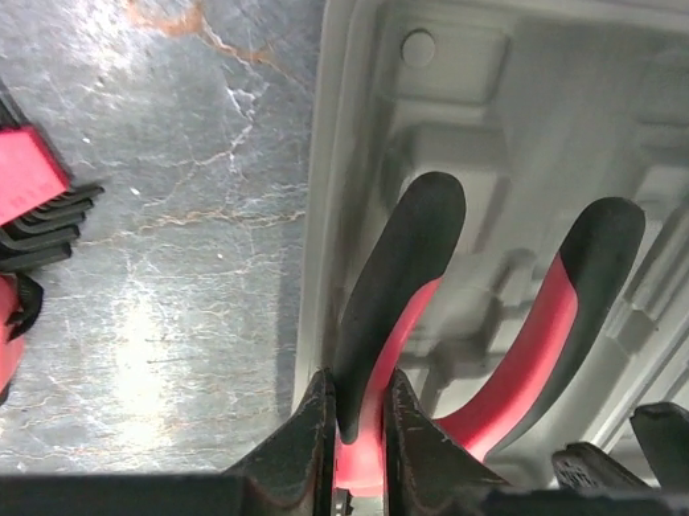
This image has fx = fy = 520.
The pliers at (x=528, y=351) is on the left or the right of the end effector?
Right for the pliers at (x=528, y=351).

